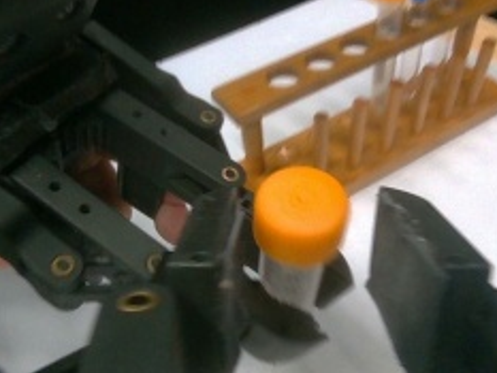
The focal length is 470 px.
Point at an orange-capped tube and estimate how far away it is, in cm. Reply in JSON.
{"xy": [301, 203], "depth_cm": 10.1}
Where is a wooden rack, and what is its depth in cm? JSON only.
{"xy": [357, 143], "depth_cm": 31.3}
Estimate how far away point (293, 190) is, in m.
0.10
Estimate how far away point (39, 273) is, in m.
0.12
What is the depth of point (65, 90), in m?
0.14
